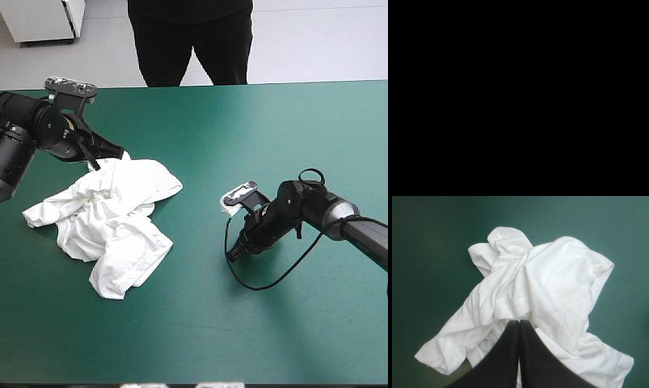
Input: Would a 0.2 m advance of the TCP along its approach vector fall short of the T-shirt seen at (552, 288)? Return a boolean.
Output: False
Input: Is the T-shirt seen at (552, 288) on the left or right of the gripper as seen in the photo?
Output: Right.
